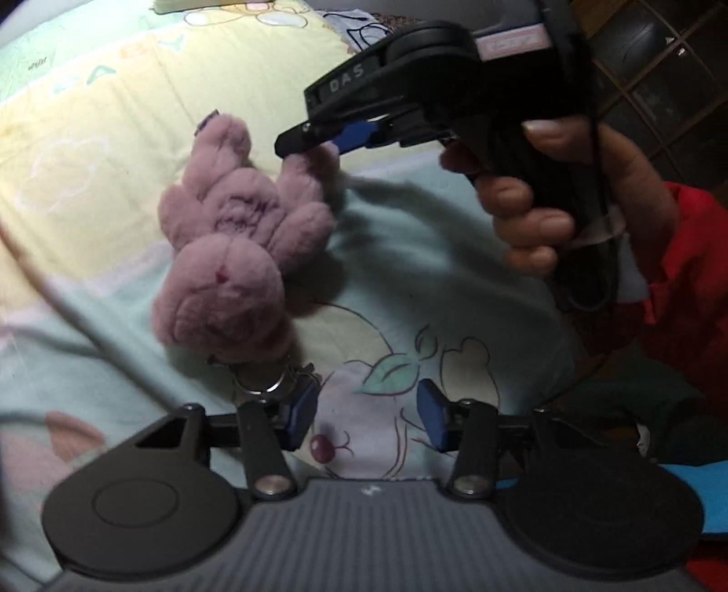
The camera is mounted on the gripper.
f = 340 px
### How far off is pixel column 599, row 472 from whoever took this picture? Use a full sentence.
From where the picture was taken, pixel column 599, row 472 is about 0.055 metres away.

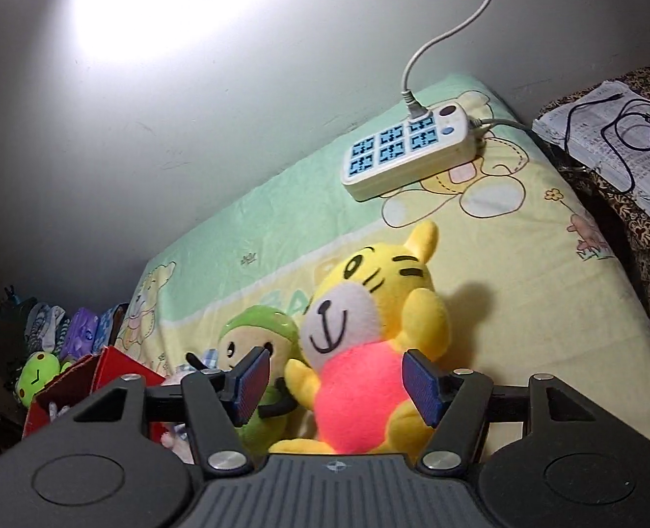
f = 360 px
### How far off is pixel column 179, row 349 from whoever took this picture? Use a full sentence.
From where the picture was taken, pixel column 179, row 349 is about 0.465 metres away.

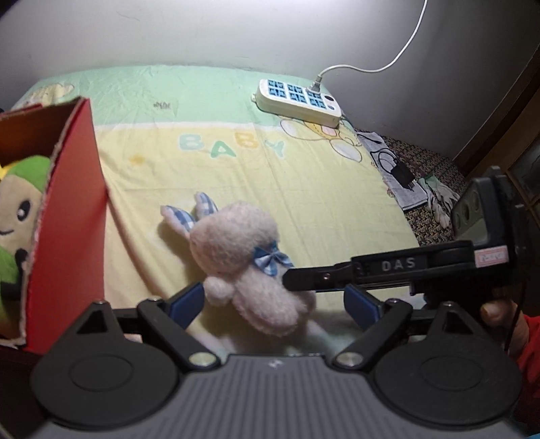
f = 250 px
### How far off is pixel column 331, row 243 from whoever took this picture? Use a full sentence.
From where the picture was taken, pixel column 331, row 243 is about 0.283 metres away.

